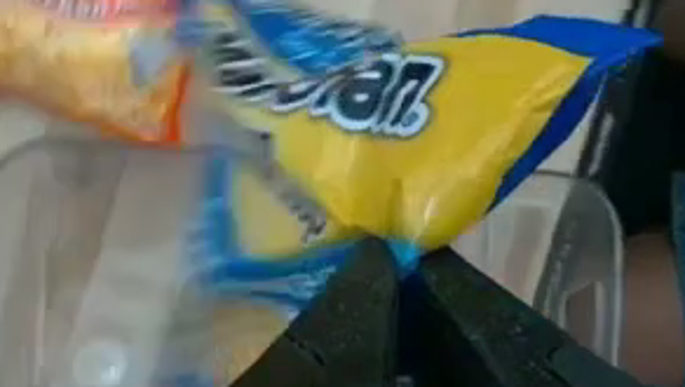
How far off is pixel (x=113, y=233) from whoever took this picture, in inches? 14.5 in
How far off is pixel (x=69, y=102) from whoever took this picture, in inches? 13.3 in
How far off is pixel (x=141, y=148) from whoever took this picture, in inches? 14.6 in
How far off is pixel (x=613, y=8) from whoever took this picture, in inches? 16.9 in
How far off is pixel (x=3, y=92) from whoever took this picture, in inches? 13.9 in
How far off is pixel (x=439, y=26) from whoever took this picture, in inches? 15.9 in
